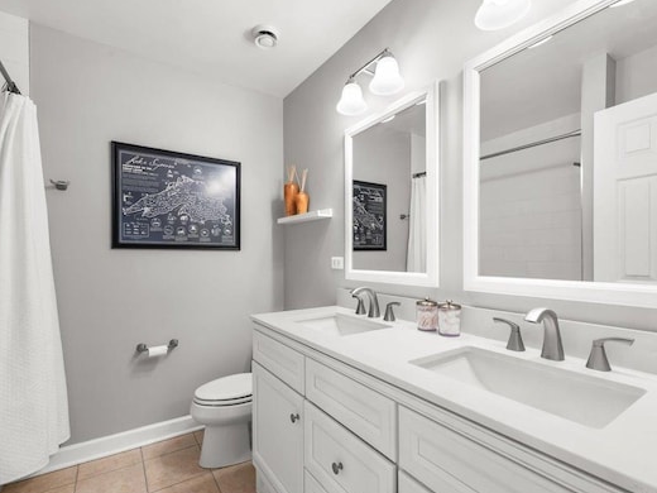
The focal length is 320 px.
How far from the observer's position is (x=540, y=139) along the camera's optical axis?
3.65 ft

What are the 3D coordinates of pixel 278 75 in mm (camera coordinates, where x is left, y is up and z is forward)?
(347, 1177, 2274)

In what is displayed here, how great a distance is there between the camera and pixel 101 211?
1.89 meters

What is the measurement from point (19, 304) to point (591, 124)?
7.53 ft

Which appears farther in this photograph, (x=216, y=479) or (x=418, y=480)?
(x=216, y=479)

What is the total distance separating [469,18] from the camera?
1.30m

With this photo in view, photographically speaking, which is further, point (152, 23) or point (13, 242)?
point (152, 23)

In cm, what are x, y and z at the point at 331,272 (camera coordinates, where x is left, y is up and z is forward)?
(-2, -17, 206)

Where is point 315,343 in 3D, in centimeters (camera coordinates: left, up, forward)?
(5, -33, 111)

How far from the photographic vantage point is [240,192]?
7.74 feet

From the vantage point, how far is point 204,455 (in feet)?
5.81

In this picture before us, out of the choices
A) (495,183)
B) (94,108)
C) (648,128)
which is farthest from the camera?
(94,108)

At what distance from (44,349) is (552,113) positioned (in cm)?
227

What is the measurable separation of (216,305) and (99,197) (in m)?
0.96

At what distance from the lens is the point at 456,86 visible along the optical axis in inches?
52.9

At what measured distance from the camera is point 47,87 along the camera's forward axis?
69.7 inches

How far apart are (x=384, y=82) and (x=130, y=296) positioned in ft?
6.11

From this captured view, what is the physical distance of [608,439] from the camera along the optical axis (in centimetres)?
53

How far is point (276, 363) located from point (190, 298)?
105cm

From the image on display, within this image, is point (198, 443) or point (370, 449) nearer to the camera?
point (370, 449)

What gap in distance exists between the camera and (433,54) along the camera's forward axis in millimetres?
1434

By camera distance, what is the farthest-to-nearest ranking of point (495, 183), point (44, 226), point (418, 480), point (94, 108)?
point (94, 108) → point (44, 226) → point (495, 183) → point (418, 480)

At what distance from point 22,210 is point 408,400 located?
1.80 metres
